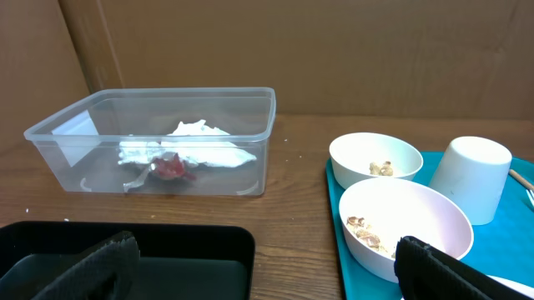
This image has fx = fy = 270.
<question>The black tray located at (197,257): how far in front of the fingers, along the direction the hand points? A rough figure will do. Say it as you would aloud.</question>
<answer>Thirteen centimetres.</answer>
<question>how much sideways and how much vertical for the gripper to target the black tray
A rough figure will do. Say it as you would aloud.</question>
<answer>Left seven centimetres / down fifteen centimetres.</answer>
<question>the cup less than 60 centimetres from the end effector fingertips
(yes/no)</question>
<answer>Yes.</answer>
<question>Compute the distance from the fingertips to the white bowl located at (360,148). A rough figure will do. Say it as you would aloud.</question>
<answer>Thirty-six centimetres.</answer>
